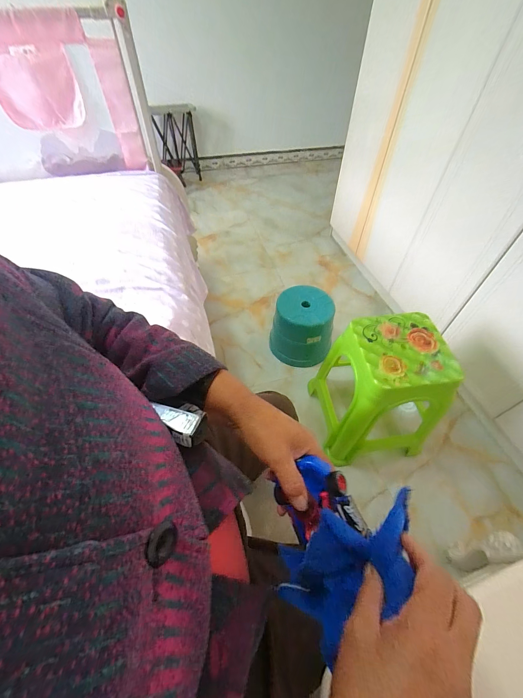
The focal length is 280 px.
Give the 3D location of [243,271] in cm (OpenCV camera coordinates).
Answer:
(-9.9, -44.9, 167.3)

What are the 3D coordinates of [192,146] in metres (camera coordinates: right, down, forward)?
(-0.529, -1.583, 2.305)

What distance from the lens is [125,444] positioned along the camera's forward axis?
18.2 centimetres

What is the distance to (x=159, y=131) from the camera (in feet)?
7.058

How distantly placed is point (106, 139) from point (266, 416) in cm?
134.6

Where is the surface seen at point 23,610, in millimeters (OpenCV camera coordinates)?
(-88, 98, 104)

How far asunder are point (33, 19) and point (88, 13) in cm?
15.2

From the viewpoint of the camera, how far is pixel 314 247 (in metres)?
1.858

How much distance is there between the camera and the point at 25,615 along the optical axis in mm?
104

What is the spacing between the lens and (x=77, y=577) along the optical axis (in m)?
0.120

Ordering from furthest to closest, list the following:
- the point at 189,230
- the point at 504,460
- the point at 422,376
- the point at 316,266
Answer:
1. the point at 316,266
2. the point at 189,230
3. the point at 504,460
4. the point at 422,376

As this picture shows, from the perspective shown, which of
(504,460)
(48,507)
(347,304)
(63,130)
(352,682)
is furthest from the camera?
(347,304)

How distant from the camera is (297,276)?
1.701m

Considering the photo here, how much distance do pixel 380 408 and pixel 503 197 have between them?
1.083m

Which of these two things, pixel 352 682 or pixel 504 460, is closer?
pixel 352 682

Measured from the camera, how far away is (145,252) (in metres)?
0.882

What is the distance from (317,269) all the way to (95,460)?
1721 millimetres

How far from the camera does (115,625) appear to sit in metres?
0.129

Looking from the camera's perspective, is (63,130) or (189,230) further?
(189,230)

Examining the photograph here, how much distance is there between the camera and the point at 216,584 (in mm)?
227

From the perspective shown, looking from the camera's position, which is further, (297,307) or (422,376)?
(297,307)

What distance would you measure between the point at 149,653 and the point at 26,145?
1.536 m

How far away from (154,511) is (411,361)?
771 millimetres
